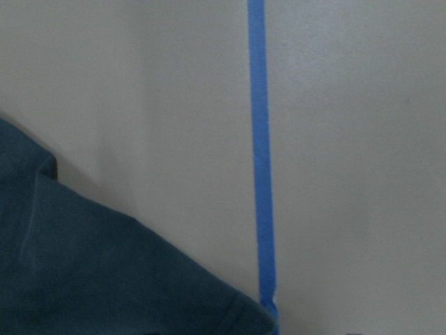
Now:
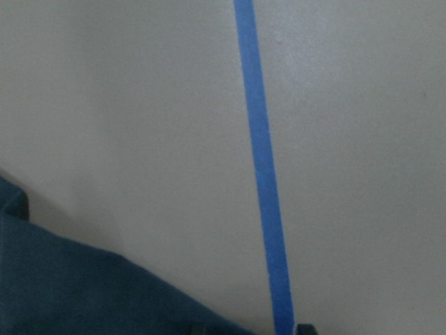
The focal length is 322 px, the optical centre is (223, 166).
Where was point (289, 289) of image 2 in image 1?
[273, 258]
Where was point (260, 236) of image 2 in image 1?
[252, 212]
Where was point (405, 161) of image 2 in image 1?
[384, 157]
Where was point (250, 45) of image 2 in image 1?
[258, 44]
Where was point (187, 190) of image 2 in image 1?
[194, 167]
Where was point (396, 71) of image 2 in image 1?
[384, 78]
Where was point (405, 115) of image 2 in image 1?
[388, 117]
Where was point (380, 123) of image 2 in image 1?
[366, 122]
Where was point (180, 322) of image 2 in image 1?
[179, 277]
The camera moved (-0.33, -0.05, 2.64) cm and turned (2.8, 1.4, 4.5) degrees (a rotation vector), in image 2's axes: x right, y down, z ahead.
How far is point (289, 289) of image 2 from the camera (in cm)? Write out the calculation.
Match in image 1: (273, 258)
Lens distortion: small
With the camera's turn undone = (273, 258) rotated by (-2.8, -1.4, -4.5) degrees = (273, 271)
Parallax in y = 271 − 289 = -18 px
Pixels from centre = 271 − 166 = 105 px
Depth = (focal length × move down − pixels from centre × move ahead) / parallax = (322 × (-0.05) − 105 × 2.64) / (-18) = (-16.1 − 277.2) / (-18) = -293.3 / (-18) = 16.3 cm
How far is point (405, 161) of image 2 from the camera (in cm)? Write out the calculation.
Match in image 1: (384, 157)
Lens distortion: small
With the camera's turn undone = (384, 157) rotated by (-2.8, -1.4, -4.5) degrees = (374, 161)
Parallax in x = 374 − 405 = -31 px
Pixels from centre = 374 − 223 = 151 px
Depth = (focal length × move right − pixels from centre × move ahead) / parallax = (322 × (-0.33) − 151 × 2.64) / (-31) = (-106.26 − 398.64) / (-31) = -504.9 / (-31) = 16.3 cm
